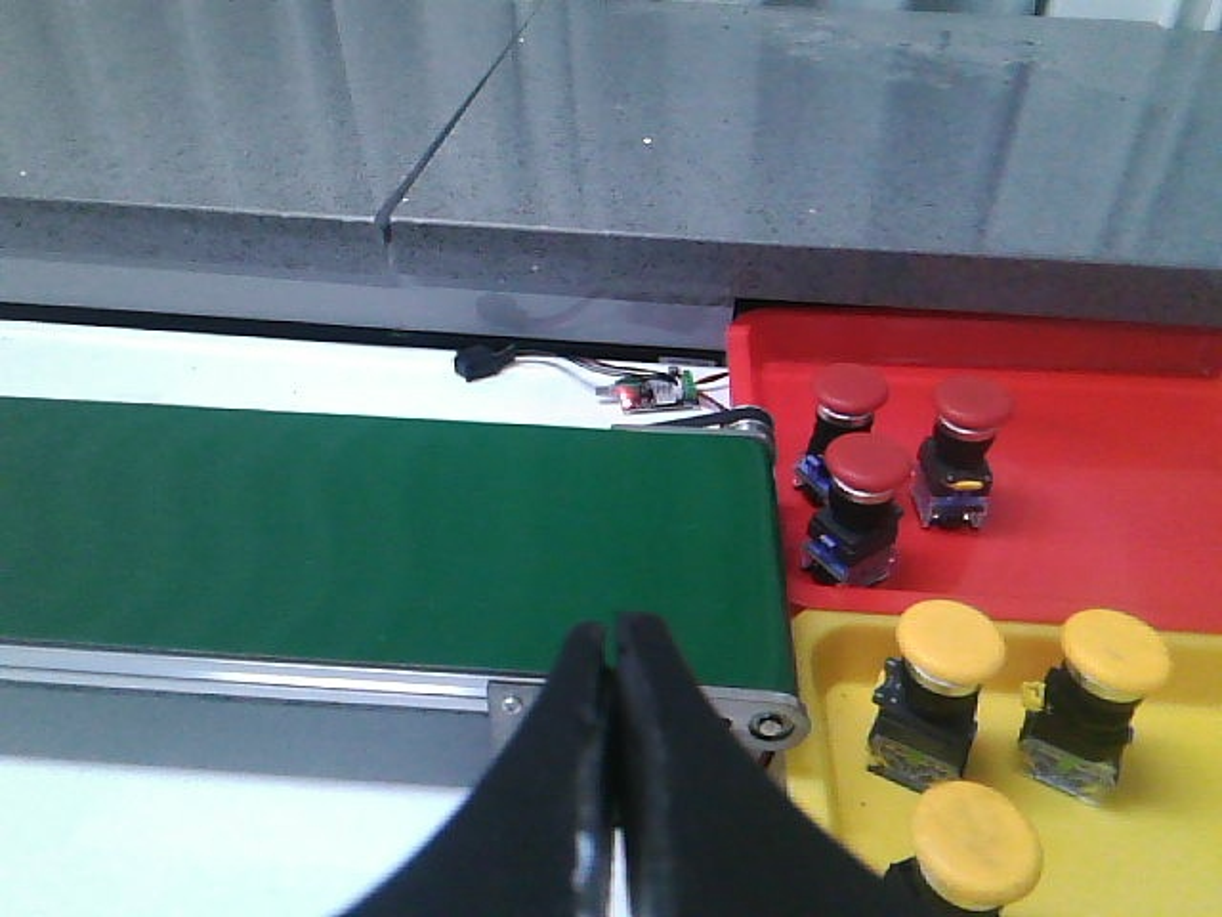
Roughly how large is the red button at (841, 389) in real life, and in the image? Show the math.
Actual size ~ 3.4 cm
Edges: (816, 389), (886, 389)
Size in the image = 886 - 816 = 70 px
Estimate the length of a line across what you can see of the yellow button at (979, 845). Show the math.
Actual size ~ 3.6 cm
Edges: (915, 845), (1039, 845)
Size in the image = 1039 - 915 = 124 px
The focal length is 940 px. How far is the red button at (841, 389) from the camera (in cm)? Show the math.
Distance = focal length * actual size / size in the image = 940 * 3.4 / 70 = 45.7 cm
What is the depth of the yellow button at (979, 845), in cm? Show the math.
Distance = focal length * actual size / size in the image = 940 * 3.6 / 124 = 27.3 cm
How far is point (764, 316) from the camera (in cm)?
59.6
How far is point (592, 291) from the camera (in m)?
0.598
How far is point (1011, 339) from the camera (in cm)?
58.7
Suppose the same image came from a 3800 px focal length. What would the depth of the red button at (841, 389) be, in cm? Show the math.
Distance = focal length * actual size / size in the image = 3800 * 3.4 / 70 = 184.6 cm
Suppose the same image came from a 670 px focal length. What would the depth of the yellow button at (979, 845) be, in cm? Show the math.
Distance = focal length * actual size / size in the image = 670 * 3.6 / 124 = 19.5 cm
